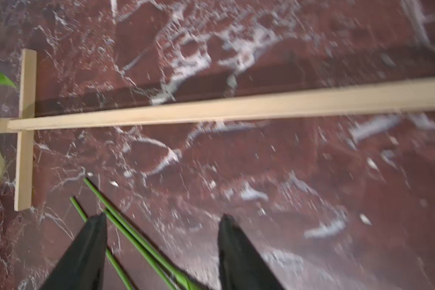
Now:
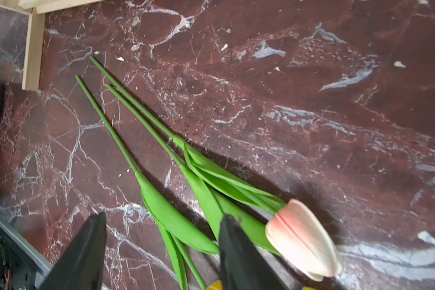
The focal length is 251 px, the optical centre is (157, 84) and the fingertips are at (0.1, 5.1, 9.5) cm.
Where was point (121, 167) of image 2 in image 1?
out of view
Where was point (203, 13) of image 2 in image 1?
[189, 149]
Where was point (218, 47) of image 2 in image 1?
[207, 183]
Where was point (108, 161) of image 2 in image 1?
out of view
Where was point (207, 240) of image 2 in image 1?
out of view
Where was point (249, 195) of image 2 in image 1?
out of view
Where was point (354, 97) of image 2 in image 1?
[333, 246]
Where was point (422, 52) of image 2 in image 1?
[381, 210]
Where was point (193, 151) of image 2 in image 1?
out of view
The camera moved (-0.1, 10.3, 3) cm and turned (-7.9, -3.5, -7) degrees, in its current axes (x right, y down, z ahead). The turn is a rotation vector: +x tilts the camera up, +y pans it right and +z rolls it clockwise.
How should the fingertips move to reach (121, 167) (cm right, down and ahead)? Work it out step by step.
In image 1: out of view, so can't triangulate
Depth by eye ~ 31.4 cm
Right of the camera ~ -4.6 cm
Down from the camera ~ 9.7 cm
From the fingertips = (right, down, depth) - fingertips = (-4.6, 9.7, 31.4) - (0.1, 5.1, 9.5) = (-4.7, 4.6, 21.9) cm
Would closing now pinch that exact spot? no
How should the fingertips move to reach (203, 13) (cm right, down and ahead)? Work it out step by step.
In image 1: (189, 149)
Lens distortion: small, but non-square pixels can throw off triangulation
Depth by eye ~ 26.1 cm
Right of the camera ~ 4.8 cm
Down from the camera ~ -6.9 cm
From the fingertips = (right, down, depth) - fingertips = (4.8, -6.9, 26.1) - (0.1, 5.1, 9.5) = (4.7, -12.0, 16.6) cm
Would closing now pinch that exact spot? no
